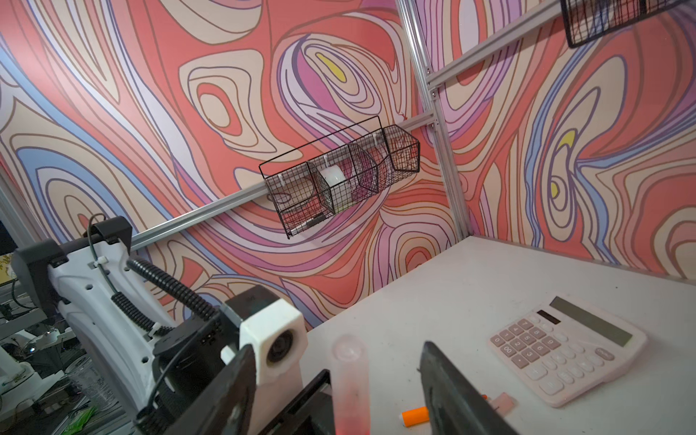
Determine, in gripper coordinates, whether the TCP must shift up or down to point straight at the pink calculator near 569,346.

down

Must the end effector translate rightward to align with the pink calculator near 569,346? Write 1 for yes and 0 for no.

1

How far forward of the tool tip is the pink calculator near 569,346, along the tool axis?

158 mm

